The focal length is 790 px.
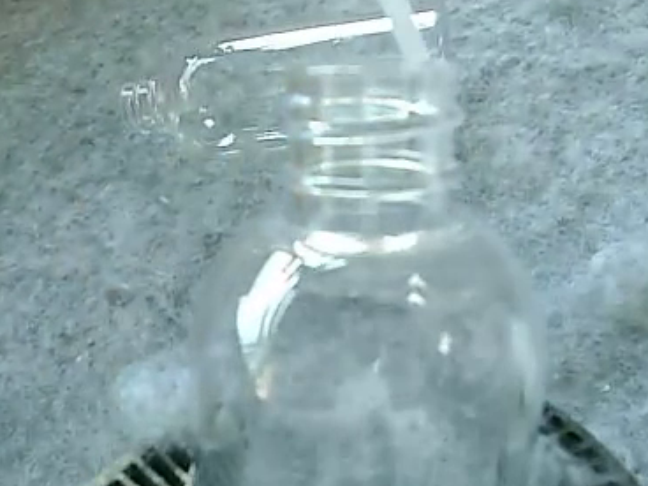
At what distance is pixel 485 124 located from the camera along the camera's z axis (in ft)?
0.877

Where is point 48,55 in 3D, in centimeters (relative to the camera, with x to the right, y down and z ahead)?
(-12.0, -8.2, 34.8)

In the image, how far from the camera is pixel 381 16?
315 millimetres

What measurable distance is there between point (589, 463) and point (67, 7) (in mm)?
338

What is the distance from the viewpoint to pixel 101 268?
25.8 cm

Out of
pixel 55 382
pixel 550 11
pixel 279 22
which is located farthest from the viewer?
pixel 279 22

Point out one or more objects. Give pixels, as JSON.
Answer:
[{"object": "open bottle", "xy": [358, 462]}]

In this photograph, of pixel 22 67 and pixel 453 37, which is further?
pixel 22 67

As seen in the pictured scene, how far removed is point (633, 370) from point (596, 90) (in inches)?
4.14

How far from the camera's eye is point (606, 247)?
0.745 ft

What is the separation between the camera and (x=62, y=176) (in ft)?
0.961

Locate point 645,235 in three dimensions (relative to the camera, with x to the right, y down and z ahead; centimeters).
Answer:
(8.9, -0.2, 22.7)

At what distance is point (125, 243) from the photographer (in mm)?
264

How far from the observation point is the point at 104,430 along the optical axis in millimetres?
217

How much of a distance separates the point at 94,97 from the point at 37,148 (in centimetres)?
3.2

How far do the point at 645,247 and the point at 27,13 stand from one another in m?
0.294

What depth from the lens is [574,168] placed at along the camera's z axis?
0.248m

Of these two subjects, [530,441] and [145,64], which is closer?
[530,441]
